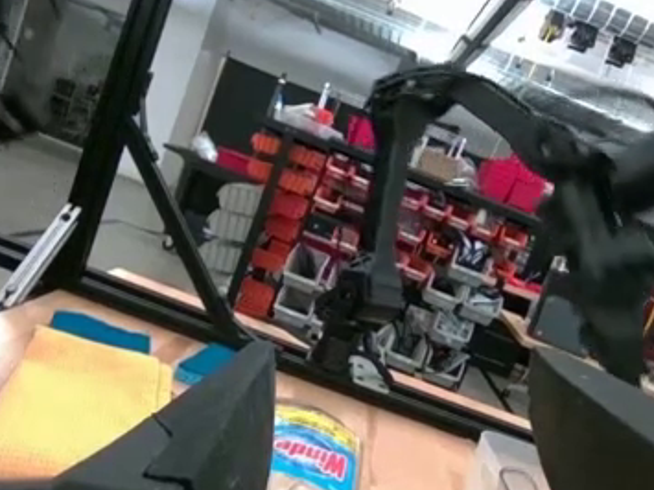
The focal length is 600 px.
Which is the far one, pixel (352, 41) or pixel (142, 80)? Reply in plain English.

Pixel (352, 41) is farther.

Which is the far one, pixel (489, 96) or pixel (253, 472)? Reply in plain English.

Pixel (489, 96) is farther.

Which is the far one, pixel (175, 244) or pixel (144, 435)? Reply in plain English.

Pixel (175, 244) is farther.

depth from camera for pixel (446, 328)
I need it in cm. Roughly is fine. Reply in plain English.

234 centimetres from the camera.

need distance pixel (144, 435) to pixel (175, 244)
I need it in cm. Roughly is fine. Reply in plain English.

Just about 71 centimetres.

